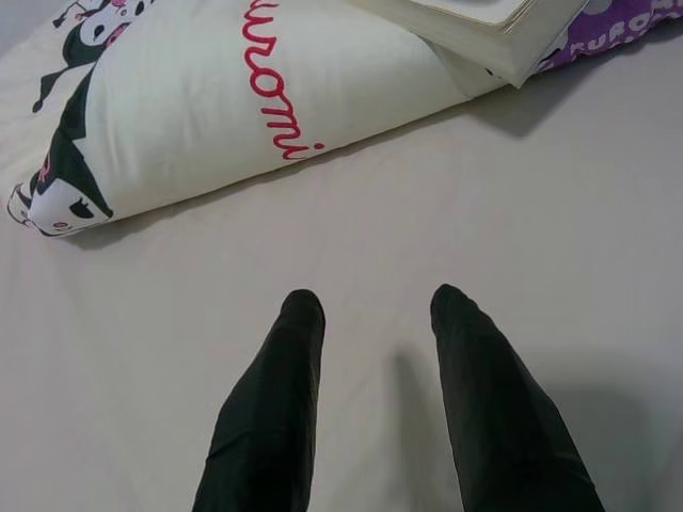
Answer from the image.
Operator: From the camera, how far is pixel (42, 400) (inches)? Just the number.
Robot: 11.7
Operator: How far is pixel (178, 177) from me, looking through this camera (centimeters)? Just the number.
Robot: 30.0
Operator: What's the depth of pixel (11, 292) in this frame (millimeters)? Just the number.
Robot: 404
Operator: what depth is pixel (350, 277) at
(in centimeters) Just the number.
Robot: 22.6
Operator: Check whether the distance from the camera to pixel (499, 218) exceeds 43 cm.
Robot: no
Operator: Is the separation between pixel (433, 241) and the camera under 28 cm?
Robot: yes
